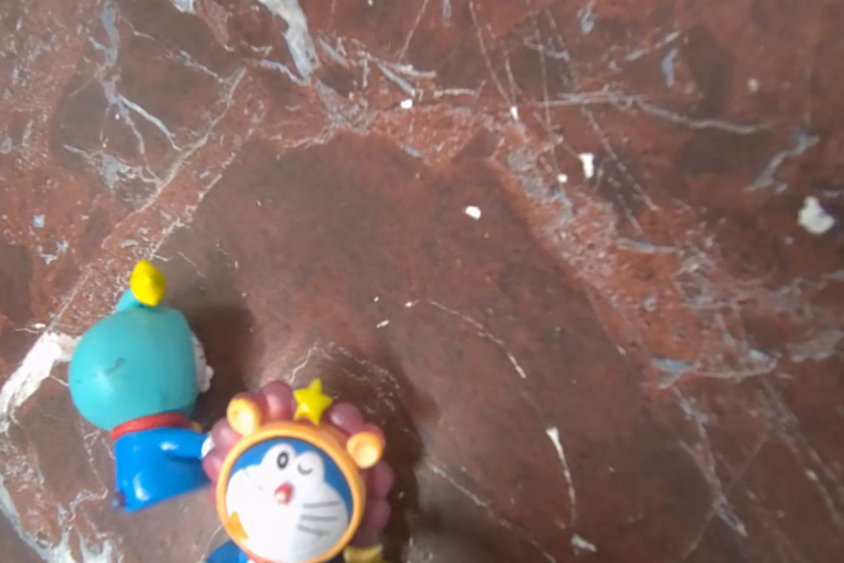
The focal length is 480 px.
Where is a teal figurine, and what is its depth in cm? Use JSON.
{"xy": [135, 375], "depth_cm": 10.3}
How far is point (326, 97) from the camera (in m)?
0.124
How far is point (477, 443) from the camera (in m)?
0.105
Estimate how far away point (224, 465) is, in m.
0.091
